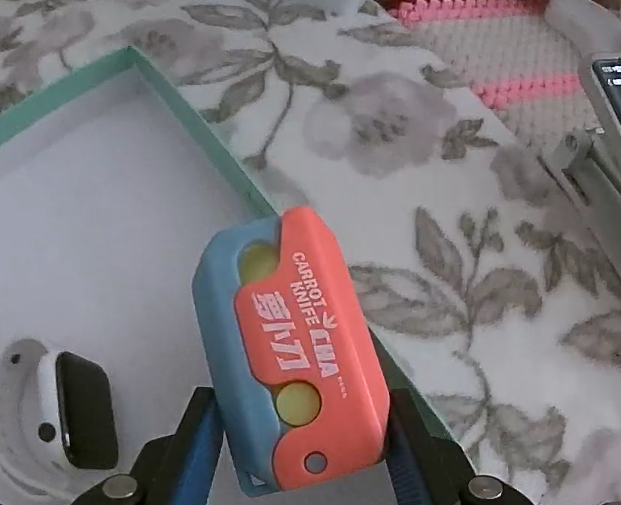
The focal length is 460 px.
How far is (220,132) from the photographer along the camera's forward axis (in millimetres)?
205

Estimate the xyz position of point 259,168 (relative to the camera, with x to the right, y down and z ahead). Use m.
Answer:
(-0.022, -0.036, 0.195)

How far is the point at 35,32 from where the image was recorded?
0.806 feet

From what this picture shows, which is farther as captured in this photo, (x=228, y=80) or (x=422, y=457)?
(x=228, y=80)

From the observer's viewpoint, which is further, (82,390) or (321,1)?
(321,1)

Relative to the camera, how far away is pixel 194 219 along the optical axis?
0.181m

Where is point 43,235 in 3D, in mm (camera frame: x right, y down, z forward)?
(-115, -9, 176)

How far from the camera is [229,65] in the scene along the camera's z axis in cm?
22.6

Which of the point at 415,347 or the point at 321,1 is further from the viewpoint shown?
the point at 321,1

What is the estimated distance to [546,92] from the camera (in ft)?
0.822

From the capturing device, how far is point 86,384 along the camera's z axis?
128 millimetres

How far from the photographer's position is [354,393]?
98mm

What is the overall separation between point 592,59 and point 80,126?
0.761 feet

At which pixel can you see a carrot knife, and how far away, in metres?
[288,343], 0.100 metres

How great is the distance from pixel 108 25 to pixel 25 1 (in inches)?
4.29

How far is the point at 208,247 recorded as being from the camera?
0.115m

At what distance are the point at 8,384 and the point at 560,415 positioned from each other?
0.675 feet

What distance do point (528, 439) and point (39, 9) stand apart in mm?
387
